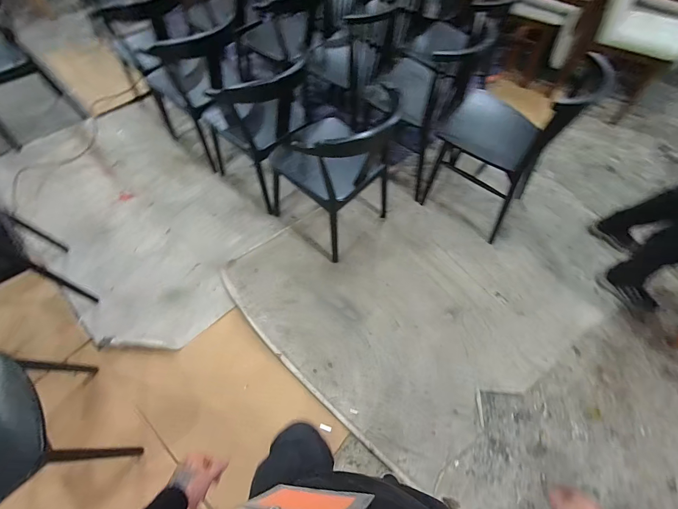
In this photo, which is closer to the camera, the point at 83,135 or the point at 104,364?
the point at 104,364

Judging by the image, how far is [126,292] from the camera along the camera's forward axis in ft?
5.276

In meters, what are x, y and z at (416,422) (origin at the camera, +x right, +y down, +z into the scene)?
(0.313, 0.674, 1.291)

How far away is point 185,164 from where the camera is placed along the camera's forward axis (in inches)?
82.63

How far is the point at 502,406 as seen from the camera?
1.325 m

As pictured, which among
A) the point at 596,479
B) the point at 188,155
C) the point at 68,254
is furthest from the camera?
the point at 188,155

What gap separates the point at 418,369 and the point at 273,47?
2.023m

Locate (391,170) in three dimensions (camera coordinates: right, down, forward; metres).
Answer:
(0.330, -0.528, 2.025)

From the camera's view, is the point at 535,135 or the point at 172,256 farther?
the point at 172,256

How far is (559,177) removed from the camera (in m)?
2.098

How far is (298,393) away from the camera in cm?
131.7

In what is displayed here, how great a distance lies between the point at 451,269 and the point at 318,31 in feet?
5.510

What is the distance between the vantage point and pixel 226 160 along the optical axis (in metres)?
1.968

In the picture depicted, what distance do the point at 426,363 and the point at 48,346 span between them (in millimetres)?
1718

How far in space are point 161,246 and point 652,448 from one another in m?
2.378

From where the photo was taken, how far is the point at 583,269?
1.655m

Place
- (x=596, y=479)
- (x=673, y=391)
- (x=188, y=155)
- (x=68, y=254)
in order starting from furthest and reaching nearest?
(x=188, y=155) > (x=68, y=254) > (x=673, y=391) > (x=596, y=479)

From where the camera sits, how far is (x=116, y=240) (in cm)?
176.6

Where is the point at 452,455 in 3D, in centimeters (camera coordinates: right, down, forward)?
(43.8, 77.4, 123.6)

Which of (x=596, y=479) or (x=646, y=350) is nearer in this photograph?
(x=596, y=479)

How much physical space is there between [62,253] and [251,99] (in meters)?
1.336

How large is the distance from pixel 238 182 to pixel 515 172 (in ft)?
5.174

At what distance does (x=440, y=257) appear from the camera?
166.8 centimetres
